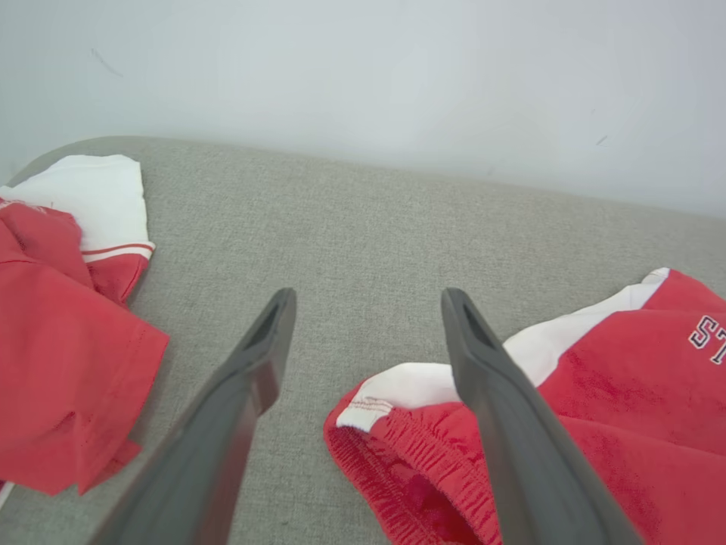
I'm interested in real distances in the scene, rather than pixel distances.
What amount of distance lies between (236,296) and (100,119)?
1.165 ft

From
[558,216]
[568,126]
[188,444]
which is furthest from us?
[568,126]

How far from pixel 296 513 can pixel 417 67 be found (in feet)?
1.25

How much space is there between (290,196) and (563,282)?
21.7 cm

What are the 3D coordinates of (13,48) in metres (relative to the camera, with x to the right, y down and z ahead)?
(-0.363, -0.232, 0.360)

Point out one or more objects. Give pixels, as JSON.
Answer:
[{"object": "garment", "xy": [637, 424]}]

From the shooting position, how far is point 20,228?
216 millimetres

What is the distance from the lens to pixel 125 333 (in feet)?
0.59

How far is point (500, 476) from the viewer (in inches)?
2.71

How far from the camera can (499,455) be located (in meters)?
0.07

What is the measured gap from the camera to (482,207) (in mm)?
320

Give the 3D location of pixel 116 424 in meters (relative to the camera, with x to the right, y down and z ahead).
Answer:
(-0.101, 0.062, 0.152)

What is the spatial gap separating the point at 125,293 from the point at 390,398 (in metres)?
0.16

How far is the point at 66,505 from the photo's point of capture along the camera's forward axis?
0.531 feet

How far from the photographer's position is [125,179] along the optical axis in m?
0.28

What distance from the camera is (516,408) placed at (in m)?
0.07

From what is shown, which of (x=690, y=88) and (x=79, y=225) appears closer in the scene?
(x=79, y=225)

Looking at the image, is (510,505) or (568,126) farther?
(568,126)
